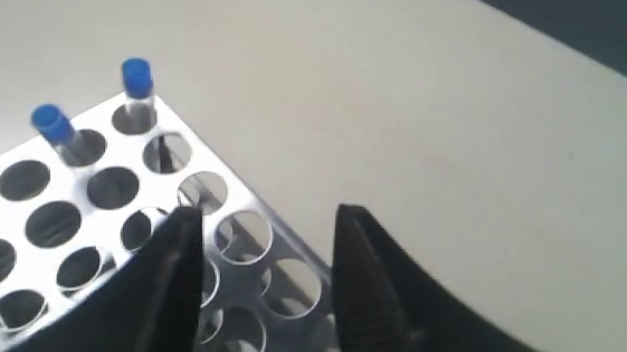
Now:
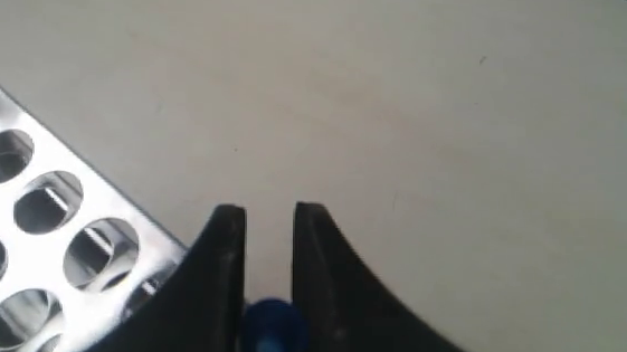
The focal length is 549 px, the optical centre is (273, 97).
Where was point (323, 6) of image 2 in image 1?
[433, 81]
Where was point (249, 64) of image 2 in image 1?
[365, 125]
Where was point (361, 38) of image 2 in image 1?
[467, 117]
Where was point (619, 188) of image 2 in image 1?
out of view
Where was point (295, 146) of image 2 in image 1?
[405, 209]
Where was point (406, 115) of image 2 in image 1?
[506, 197]
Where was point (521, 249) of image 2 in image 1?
[604, 338]
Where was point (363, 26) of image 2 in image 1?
[470, 106]
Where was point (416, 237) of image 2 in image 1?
[511, 311]
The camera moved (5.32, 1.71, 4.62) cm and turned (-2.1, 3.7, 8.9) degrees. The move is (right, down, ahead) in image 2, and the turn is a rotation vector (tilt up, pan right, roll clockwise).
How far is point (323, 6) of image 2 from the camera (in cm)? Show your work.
Same point in image 1: (433, 81)
Lens distortion: small
Corrected for the turn = (433, 81) rotated by (2.1, -3.7, -8.9) degrees = (390, 40)
Parallax in x = 390 - 323 = 67 px
Pixels from centre = 390 - 273 = 117 px
Depth = (focal length × move right - pixels from centre × move ahead) / parallax = (549 × 5.32 - 117 × 4.62) / 67 = (2920.68 - 540.54) / 67 = 2380.14 / 67 = 35.5 cm
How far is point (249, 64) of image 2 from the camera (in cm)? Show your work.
Same point in image 1: (365, 125)
Lens distortion: small
Corrected for the turn = (365, 125) rotated by (2.1, -3.7, -8.9) degrees = (331, 93)
Parallax in x = 331 - 249 = 82 px
Pixels from centre = 331 - 273 = 58 px
Depth = (focal length × move right - pixels from centre × move ahead) / parallax = (549 × 5.32 - 58 × 4.62) / 82 = (2920.68 - 267.96) / 82 = 2652.72 / 82 = 32.4 cm
